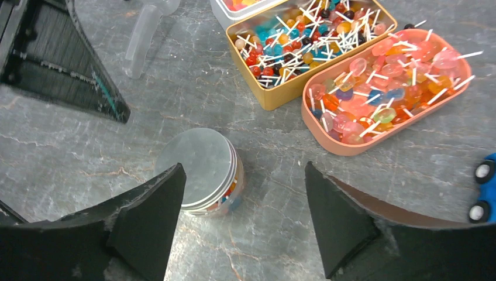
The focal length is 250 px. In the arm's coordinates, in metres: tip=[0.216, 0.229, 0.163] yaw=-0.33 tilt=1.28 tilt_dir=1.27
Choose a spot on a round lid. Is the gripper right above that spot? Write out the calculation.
Round lid: pixel (199, 148)
Going straight down, the gripper lands at: (260, 207)
Error right in the image: about -0.055 m
Error up in the image: about 0.047 m
Image right, in the arm's axes = (cos(yaw), sin(yaw)) = (cos(-0.33), sin(-0.33)) = (0.946, -0.324)
Image up, in the arm's axes = (-sin(yaw), cos(yaw)) = (0.324, 0.946)
Move = error right * image right + error up * image up = -0.055 * (0.946, -0.324) + 0.047 * (0.324, 0.946) = (-0.037, 0.062) m
New position = tip + move = (0.216, 0.229) + (-0.037, 0.062) = (0.179, 0.291) m
Distance to move = sqrt((-0.037)^2 + 0.062^2) = 0.072 m
Lined up (within 0.02 m)? 0.072 >= 0.02, so no
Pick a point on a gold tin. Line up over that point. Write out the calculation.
Gold tin: pixel (274, 96)
Going straight down, the gripper lands at: (260, 207)
Error right in the image: about 0.022 m
Error up in the image: about 0.126 m
Image right, in the arm's axes = (cos(yaw), sin(yaw)) = (cos(-0.33), sin(-0.33)) = (0.946, -0.324)
Image up, in the arm's axes = (-sin(yaw), cos(yaw)) = (0.324, 0.946)
Move = error right * image right + error up * image up = 0.022 * (0.946, -0.324) + 0.126 * (0.324, 0.946) = (0.062, 0.112) m
New position = tip + move = (0.216, 0.229) + (0.062, 0.112) = (0.278, 0.341) m
Distance to move = sqrt(0.062^2 + 0.112^2) = 0.128 m
Lined up already (within 0.02 m)? 0.128 >= 0.02, so no
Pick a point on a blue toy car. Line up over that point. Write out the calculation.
Blue toy car: pixel (481, 213)
Going straight down, the gripper lands at: (260, 207)
Error right in the image: about 0.223 m
Error up in the image: about -0.012 m
Image right, in the arm's axes = (cos(yaw), sin(yaw)) = (cos(-0.33), sin(-0.33)) = (0.946, -0.324)
Image up, in the arm's axes = (-sin(yaw), cos(yaw)) = (0.324, 0.946)
Move = error right * image right + error up * image up = 0.223 * (0.946, -0.324) + (-0.012) * (0.324, 0.946) = (0.207, -0.084) m
New position = tip + move = (0.216, 0.229) + (0.207, -0.084) = (0.423, 0.145) m
Distance to move = sqrt(0.207^2 + (-0.084)^2) = 0.223 m
Lined up already (within 0.02 m)? 0.223 >= 0.02, so no
